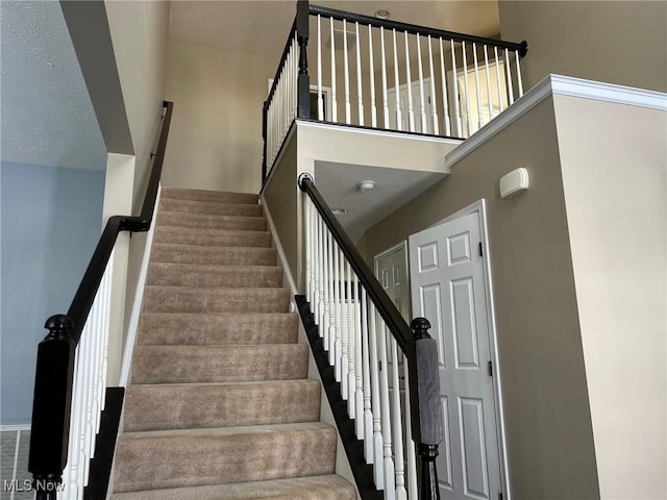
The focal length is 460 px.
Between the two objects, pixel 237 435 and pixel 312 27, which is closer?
pixel 237 435

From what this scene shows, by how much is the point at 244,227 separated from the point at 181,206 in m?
0.68

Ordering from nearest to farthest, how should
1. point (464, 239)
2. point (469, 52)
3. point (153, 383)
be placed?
point (153, 383)
point (464, 239)
point (469, 52)

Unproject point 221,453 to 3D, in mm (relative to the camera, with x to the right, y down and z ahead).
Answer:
(-471, 857, 1939)

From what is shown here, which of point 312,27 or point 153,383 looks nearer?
point 153,383

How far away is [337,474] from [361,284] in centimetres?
85

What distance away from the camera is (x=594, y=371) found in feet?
6.77

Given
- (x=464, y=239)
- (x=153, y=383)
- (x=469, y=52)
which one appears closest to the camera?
(x=153, y=383)

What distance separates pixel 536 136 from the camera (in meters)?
2.46

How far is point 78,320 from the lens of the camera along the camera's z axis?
4.27ft

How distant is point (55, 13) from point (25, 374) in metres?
2.53

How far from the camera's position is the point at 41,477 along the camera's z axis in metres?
1.08

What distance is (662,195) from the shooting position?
7.73 feet

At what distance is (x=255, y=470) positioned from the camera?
1968 mm

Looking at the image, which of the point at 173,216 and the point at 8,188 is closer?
the point at 8,188

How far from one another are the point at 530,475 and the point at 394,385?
3.88 feet

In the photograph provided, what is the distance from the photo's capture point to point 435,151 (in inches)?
134

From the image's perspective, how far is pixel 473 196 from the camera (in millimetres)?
3055

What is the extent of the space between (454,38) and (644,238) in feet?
7.43

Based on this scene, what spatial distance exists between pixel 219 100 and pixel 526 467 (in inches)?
222

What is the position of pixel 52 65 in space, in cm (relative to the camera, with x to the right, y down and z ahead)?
(-132, -87, 217)

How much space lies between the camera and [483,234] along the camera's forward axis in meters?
2.86

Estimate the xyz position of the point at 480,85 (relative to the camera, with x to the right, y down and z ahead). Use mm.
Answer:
(1687, -1878, 5277)
